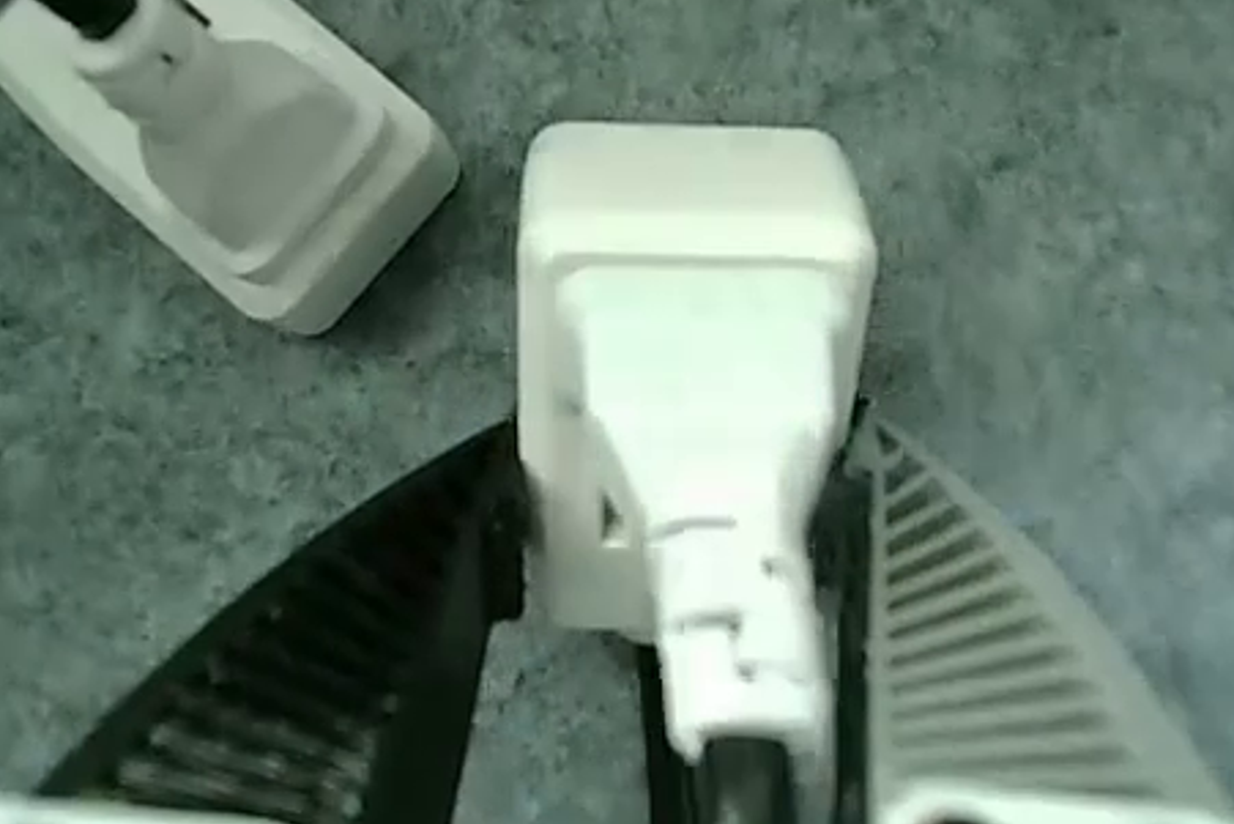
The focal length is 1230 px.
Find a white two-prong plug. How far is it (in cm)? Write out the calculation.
Location: (247, 135)
Edge pixels: (129, 209), (302, 11)
Span in the image = √((302 − 129)² + (209 − 11)²) = 263 px
Actual span ≈ 2.8 cm
Distance from the camera = focal length × actual span / span in the image = 1230 × 2.8 / 263 = 13.1 cm
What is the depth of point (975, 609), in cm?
9.7
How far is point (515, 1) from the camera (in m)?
0.153
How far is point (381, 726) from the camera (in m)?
0.088
